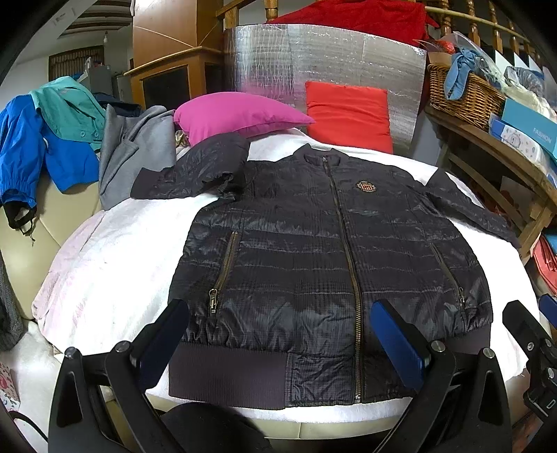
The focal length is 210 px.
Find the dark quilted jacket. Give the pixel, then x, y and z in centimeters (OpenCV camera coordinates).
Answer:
(324, 265), at (5.6, 3.0, 25.6)

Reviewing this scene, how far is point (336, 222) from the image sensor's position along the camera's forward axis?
31.8 centimetres

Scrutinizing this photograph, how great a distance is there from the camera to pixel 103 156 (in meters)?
0.463

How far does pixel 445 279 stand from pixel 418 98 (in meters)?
1.030

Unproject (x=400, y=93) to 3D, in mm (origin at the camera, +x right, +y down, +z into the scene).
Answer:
(606, -727, 751)

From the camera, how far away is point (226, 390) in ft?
0.530

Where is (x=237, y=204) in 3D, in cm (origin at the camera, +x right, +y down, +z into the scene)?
(-6.9, -6.1, 35.7)

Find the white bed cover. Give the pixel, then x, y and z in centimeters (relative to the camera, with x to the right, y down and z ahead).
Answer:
[115, 251], at (-32.2, 2.2, 33.6)

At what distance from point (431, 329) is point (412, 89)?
110.9 cm

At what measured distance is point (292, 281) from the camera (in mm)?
239

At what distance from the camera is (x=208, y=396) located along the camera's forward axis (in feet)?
0.511

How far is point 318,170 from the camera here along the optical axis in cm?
50.5

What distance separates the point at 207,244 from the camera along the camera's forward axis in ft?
0.944

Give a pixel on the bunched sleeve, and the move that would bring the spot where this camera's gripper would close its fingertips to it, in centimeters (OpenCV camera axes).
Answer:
(195, 174), offset (-16.9, -16.8, 27.1)

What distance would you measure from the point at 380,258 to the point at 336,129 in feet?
2.404

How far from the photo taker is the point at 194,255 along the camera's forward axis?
27.4cm

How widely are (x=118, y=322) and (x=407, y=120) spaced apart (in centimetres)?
130.8

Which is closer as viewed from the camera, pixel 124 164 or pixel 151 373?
pixel 151 373

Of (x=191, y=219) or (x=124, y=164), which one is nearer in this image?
(x=191, y=219)

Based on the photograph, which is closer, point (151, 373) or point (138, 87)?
point (151, 373)
